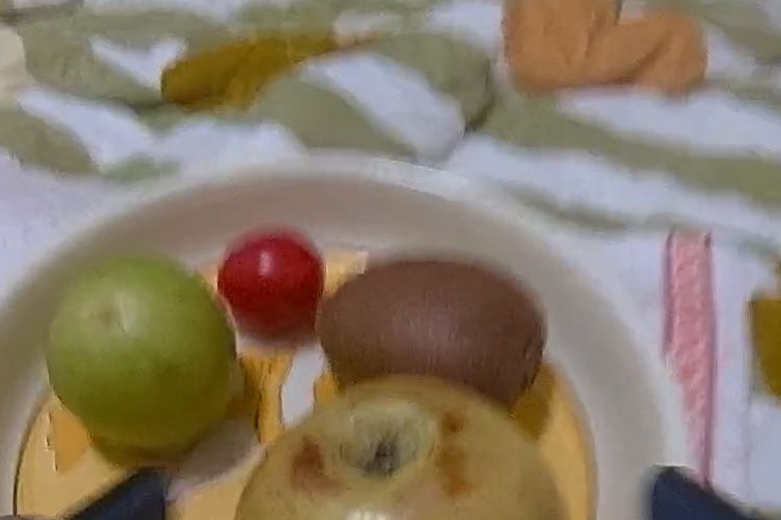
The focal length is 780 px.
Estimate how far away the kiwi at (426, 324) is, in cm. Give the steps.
Real size ≈ 6.2 cm
Edge pixels: (320, 309), (545, 342)
Size in the image = √((545 - 320)² + (342 - 309)²) = 227 px
Depth = focal length × real size / size in the image = 780 × 6.2 / 227 = 21.3 cm
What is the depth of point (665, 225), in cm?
56.3
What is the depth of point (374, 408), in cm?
15.1
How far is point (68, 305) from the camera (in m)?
0.19
